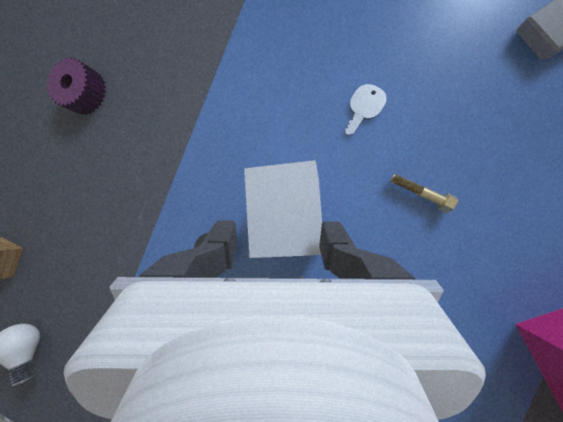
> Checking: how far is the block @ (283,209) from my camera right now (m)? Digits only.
0.144
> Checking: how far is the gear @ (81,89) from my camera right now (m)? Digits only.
0.232
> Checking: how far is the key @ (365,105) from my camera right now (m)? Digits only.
0.197
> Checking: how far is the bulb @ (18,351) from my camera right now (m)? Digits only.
0.228
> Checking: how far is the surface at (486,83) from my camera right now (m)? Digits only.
0.184
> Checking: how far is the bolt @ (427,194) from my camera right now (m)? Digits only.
0.179
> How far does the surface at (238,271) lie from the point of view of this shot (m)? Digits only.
0.215
